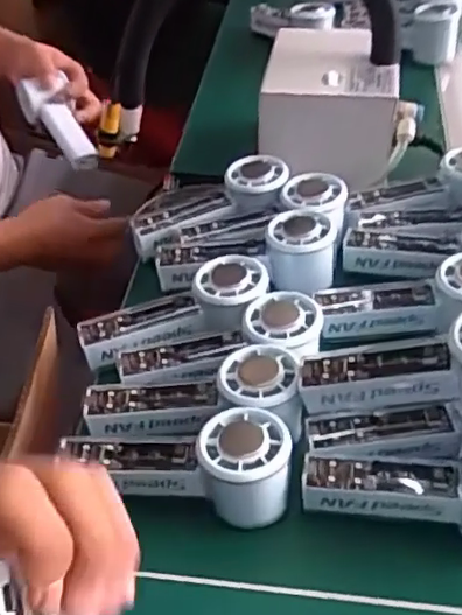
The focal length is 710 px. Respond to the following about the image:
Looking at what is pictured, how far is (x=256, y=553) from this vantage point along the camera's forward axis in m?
0.432

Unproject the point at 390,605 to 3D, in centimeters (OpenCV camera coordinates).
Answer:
(9.4, 17.6, 40.5)

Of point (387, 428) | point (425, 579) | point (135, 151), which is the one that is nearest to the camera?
point (425, 579)

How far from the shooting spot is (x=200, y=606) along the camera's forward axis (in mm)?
412

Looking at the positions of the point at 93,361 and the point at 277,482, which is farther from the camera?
the point at 93,361

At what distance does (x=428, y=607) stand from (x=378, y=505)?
0.214 ft

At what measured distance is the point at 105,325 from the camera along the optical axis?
556 millimetres

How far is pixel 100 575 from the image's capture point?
0.751 ft

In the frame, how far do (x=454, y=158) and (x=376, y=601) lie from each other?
0.424 meters

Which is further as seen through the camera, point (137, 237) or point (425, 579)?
point (137, 237)

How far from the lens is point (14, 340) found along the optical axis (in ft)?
2.734

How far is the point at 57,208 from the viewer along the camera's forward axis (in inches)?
32.60

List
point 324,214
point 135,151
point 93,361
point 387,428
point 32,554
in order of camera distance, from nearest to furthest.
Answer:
point 32,554 < point 387,428 < point 93,361 < point 324,214 < point 135,151

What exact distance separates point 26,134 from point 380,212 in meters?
0.589

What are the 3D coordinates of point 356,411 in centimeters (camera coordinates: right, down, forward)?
(8.1, 6.8, 46.1)

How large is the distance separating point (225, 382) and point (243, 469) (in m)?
0.078

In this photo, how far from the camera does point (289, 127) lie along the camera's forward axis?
71.5cm

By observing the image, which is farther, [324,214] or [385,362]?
[324,214]

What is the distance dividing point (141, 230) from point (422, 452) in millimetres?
328

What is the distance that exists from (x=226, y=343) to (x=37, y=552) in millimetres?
323

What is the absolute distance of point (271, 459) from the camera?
41.9 centimetres

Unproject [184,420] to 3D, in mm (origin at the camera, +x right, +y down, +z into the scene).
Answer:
(-32, 79, 486)

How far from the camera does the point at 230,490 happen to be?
0.420 meters
